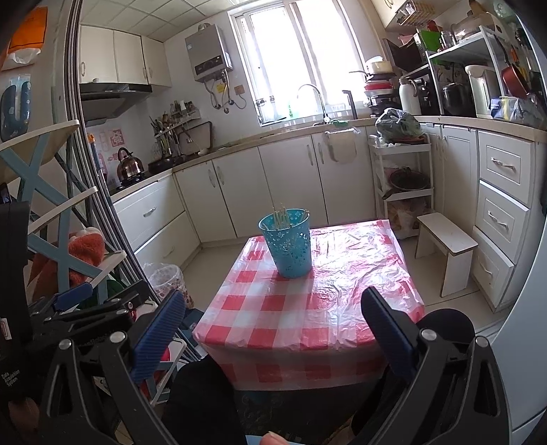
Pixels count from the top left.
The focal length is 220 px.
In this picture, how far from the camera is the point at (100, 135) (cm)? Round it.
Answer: 136 cm
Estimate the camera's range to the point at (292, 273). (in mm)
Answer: 577 mm
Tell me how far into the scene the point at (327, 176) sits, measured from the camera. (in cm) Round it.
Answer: 144 cm
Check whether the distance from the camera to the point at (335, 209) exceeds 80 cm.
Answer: Yes
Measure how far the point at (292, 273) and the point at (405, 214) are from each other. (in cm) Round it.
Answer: 98 cm
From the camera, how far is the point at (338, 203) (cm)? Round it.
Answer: 151 cm
